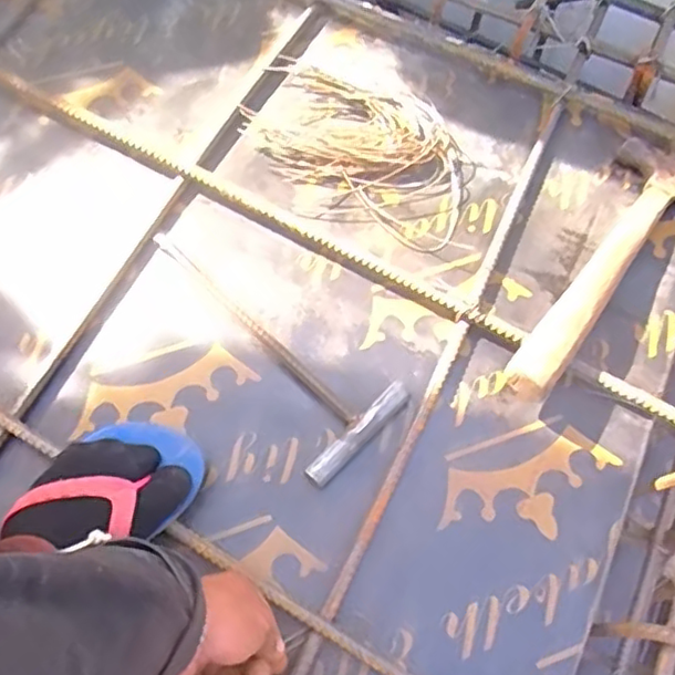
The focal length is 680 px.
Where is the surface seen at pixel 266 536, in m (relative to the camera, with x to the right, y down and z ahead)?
(-0.060, 0.168, 0.577)

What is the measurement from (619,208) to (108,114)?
0.546m

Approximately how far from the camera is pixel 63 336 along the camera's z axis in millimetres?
633

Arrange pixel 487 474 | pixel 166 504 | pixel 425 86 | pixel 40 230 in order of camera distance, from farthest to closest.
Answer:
pixel 425 86 → pixel 40 230 → pixel 487 474 → pixel 166 504

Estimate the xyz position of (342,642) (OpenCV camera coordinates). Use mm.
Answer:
(4, 236, 528)

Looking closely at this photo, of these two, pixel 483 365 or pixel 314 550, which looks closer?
pixel 314 550

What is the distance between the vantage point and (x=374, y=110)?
72.7 cm

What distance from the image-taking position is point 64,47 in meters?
0.772

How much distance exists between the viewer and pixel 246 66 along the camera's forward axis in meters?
0.763

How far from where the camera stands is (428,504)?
588 mm

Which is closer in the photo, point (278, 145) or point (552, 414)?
point (552, 414)

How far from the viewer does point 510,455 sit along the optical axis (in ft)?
1.996

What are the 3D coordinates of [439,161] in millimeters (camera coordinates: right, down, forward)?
(106, -183, 708)

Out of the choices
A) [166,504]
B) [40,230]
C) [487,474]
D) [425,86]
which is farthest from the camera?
[425,86]

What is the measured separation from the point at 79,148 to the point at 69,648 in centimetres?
54.2

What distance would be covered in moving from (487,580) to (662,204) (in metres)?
0.403

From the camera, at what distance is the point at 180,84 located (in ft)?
2.464

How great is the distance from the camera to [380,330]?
2.129 ft

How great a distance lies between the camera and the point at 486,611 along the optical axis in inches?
21.98

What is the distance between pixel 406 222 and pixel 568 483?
0.294 meters

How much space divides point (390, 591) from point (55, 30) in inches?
27.72

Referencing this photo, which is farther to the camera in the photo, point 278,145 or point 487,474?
point 278,145

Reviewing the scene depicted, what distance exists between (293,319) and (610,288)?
29.4 cm
